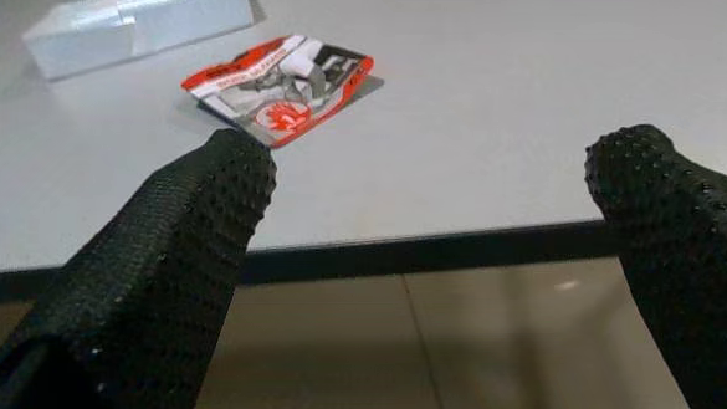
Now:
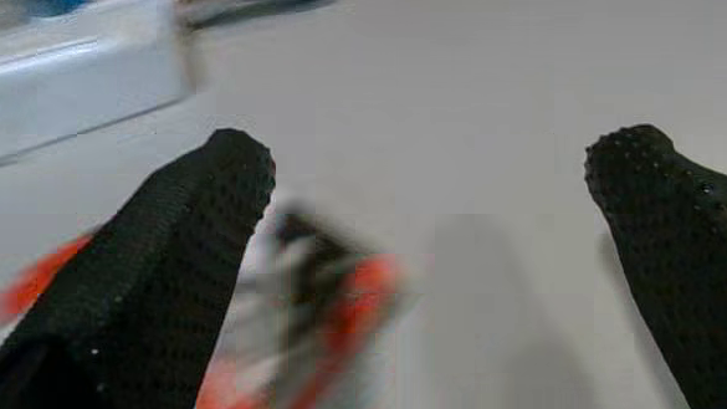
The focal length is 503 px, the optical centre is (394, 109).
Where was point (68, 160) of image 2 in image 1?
[183, 56]
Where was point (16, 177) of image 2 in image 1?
[152, 64]
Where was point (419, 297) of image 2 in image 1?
[390, 87]
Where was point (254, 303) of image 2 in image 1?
[306, 88]
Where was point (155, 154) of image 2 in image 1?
[238, 50]
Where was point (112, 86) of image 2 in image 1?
[208, 14]
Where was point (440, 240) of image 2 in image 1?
[404, 68]
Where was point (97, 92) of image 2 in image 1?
[199, 18]
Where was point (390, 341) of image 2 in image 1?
[374, 101]
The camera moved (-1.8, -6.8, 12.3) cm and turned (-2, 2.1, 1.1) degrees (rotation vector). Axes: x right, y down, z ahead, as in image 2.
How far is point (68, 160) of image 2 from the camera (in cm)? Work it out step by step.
Match in image 1: (183, 56)
Lens distortion: small
With the camera's turn undone = (183, 56) rotated by (2, -2.1, -1.1) degrees = (159, 41)
Disparity in y = 41 − 160 = -119 px
Pixels from centre = 41 − 109 = -68 px
Depth = (focal length × move down − pixels from centre × move ahead) ÷ disparity = (503 × (-6.8) − (-68) × 12.3) ÷ (-119) = (-3420.4 − (-836.4)) ÷ (-119) = -2584 ÷ (-119) = 21.7 cm
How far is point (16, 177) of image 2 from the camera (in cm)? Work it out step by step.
Match in image 1: (152, 64)
Lens distortion: small
With the camera's turn undone = (152, 64) rotated by (2, -2.1, -1.1) degrees = (127, 50)
Disparity in y = 50 − 177 = -127 px
Pixels from centre = 50 − 109 = -59 px
Depth = (focal length × move down − pixels from centre × move ahead) ÷ disparity = (503 × (-6.8) − (-59) × 12.3) ÷ (-127) = (-3420.4 − (-725.7)) ÷ (-127) = -2694.7 ÷ (-127) = 21.2 cm
